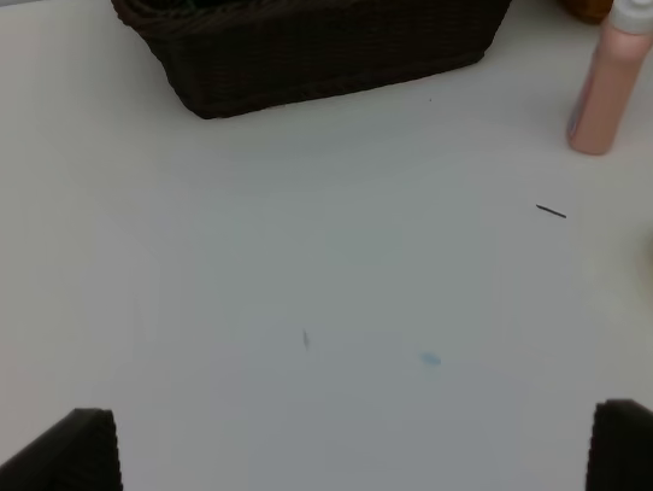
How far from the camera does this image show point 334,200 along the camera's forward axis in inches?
19.37

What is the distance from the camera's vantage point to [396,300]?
443 millimetres

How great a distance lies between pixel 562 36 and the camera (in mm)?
601

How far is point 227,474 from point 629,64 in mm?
343

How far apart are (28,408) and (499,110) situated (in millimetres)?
377

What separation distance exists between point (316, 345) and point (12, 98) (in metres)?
0.307

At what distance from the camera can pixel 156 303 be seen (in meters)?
0.441

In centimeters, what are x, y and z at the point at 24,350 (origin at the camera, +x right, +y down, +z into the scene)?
(-17.2, 6.0, 42.1)

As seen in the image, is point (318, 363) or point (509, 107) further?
point (509, 107)

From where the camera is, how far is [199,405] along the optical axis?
0.401 metres

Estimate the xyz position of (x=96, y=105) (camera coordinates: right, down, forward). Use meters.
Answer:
(-0.169, -0.103, 0.545)

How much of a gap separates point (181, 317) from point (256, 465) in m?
0.102

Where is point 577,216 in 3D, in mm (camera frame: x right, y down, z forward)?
(167, -19, 486)

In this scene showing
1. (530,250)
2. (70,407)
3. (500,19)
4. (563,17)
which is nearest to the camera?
(70,407)

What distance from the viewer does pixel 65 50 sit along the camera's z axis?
58.2 centimetres

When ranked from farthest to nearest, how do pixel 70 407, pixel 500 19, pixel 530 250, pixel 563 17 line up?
pixel 563 17
pixel 500 19
pixel 530 250
pixel 70 407

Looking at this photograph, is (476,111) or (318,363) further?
(476,111)

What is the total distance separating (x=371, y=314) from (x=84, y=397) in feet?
0.552

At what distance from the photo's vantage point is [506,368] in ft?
1.364

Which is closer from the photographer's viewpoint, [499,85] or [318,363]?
[318,363]

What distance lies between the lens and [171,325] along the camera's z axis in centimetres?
43.2

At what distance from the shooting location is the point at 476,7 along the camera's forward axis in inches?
20.14

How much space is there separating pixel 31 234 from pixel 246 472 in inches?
8.39
